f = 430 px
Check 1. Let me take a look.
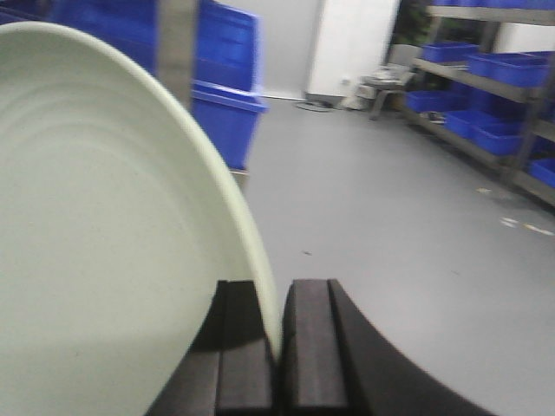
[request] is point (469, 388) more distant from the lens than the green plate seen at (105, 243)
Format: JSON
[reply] {"value": true}
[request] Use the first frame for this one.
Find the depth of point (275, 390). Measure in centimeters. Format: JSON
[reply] {"value_cm": 7.9}
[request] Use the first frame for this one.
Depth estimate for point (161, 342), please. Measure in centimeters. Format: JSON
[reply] {"value_cm": 14.8}
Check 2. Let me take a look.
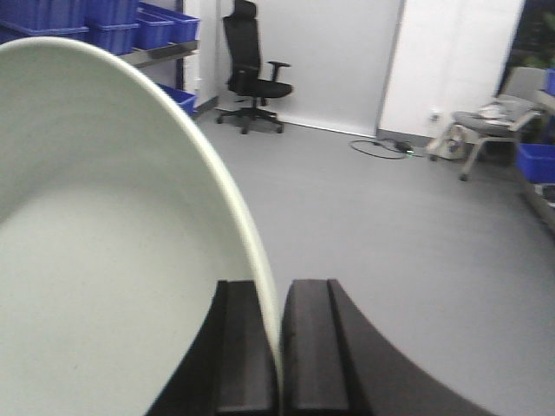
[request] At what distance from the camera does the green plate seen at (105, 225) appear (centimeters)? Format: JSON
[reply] {"value_cm": 15.7}
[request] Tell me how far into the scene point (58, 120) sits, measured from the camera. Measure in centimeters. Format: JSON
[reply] {"value_cm": 15.5}
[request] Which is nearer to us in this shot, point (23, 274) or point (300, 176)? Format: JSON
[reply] {"value": "point (23, 274)"}
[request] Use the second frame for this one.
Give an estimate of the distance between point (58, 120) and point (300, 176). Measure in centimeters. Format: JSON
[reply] {"value_cm": 281.7}
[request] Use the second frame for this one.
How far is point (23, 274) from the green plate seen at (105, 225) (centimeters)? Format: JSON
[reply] {"value_cm": 4.3}
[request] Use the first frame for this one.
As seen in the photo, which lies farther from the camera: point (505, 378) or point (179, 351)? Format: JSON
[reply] {"value": "point (505, 378)"}
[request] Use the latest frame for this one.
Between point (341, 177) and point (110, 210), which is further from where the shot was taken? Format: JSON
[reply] {"value": "point (341, 177)"}
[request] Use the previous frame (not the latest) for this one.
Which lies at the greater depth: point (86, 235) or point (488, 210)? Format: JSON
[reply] {"value": "point (488, 210)"}
